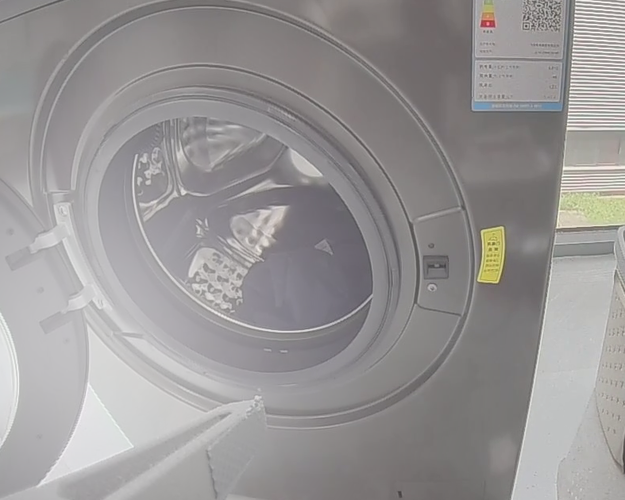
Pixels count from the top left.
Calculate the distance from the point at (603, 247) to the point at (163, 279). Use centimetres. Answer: 111.4
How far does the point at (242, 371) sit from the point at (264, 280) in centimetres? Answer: 12.5
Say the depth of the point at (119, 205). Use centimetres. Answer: 44.8
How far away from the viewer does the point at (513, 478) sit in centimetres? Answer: 48.9
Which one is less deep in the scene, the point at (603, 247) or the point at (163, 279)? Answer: point at (163, 279)
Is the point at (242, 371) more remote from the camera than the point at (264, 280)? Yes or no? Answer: No.
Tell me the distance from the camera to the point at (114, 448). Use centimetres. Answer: 78.3
